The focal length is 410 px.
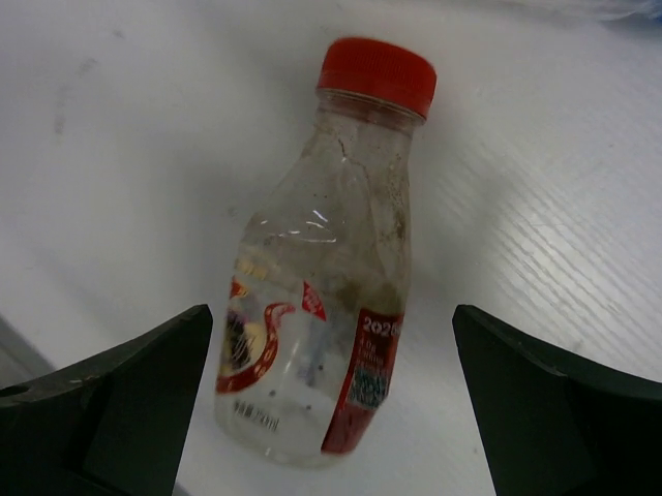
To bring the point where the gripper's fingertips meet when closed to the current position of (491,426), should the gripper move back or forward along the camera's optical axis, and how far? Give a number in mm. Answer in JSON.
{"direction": "back", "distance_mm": 36}

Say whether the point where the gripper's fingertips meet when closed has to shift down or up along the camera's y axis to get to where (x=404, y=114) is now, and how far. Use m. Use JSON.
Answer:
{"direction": "up", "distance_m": 0.071}

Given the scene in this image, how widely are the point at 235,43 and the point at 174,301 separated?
0.416 feet

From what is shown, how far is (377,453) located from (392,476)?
0.015 m

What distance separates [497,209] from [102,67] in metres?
0.191

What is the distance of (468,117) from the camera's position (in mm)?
163

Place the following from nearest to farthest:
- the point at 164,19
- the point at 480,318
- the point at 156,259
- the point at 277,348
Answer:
1. the point at 480,318
2. the point at 277,348
3. the point at 164,19
4. the point at 156,259

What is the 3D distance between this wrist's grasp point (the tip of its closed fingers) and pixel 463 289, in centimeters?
6.5

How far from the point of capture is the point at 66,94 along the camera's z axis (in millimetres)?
197

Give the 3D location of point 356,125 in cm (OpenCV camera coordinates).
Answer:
(0.7, -4.4, 14.1)

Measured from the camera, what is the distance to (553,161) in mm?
160

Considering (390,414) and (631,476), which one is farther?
(390,414)

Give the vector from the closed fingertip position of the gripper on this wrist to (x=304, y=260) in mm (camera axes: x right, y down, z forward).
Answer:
(-10, -20, 1)

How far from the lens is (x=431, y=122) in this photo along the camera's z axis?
166 mm

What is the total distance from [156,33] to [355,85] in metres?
0.107

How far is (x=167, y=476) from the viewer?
4.41 inches

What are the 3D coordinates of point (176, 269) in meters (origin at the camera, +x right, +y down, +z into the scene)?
(-0.081, 0.009, 0.205)

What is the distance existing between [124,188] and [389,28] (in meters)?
0.145

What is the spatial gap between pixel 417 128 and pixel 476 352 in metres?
0.093

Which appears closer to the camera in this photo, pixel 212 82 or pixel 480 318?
pixel 480 318

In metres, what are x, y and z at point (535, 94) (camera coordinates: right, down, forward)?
(0.077, -0.061, 0.156)

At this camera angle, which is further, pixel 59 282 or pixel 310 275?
pixel 59 282

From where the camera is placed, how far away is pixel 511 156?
0.163 metres

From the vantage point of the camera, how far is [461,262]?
0.175 m

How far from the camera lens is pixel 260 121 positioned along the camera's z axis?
180 millimetres

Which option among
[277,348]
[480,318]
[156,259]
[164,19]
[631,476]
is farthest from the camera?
[156,259]

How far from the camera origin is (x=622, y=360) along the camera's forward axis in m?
0.170
